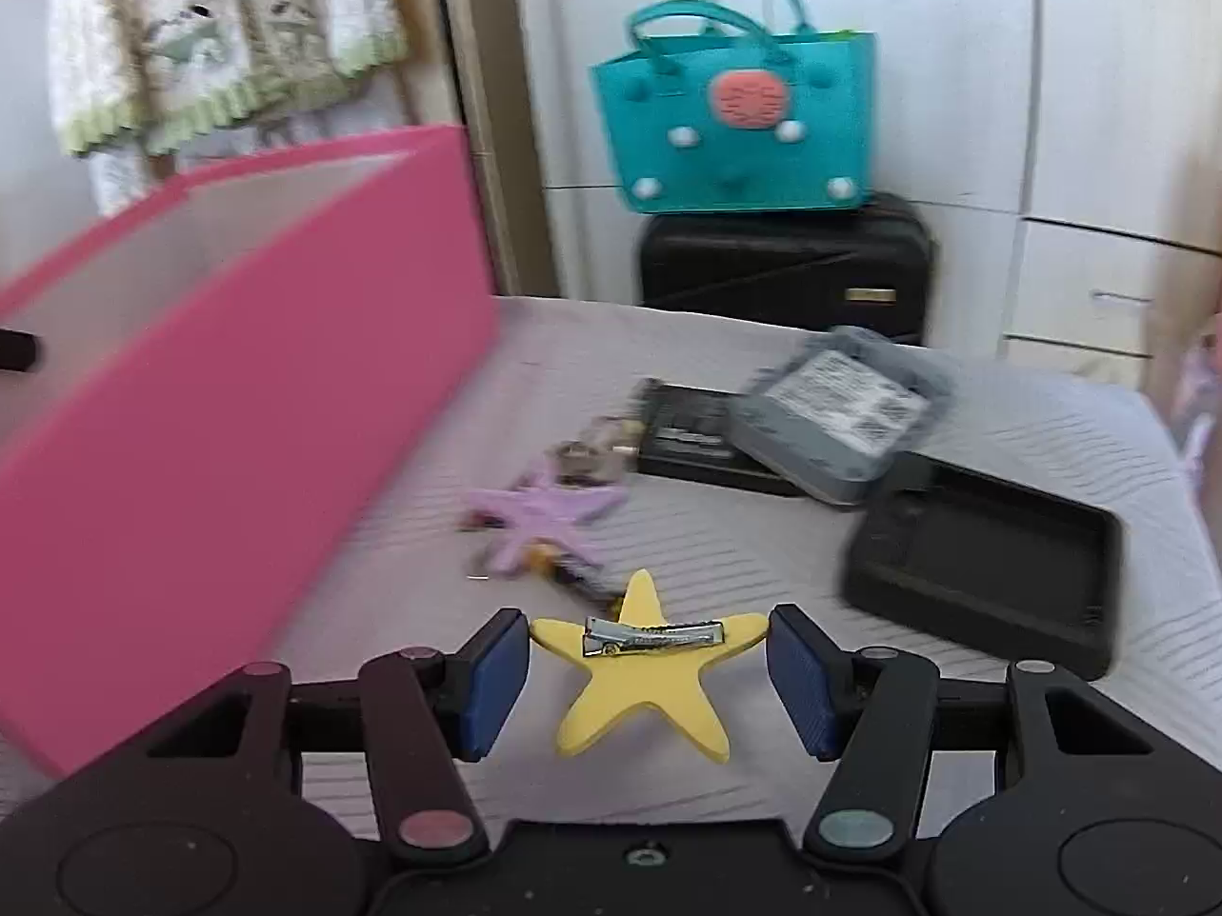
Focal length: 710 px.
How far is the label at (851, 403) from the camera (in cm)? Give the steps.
Physical size ≈ 5.1 cm
Opposite edges: (793, 372), (906, 432)
Size in the image = √((906 − 793)² + (432 − 372)²) = 128 px
Distance from the camera = focal length × physical size / size in the image = 710 × 5.1 / 128 = 28.3 cm
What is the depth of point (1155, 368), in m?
0.880
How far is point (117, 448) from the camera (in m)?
0.153
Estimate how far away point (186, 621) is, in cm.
18.2
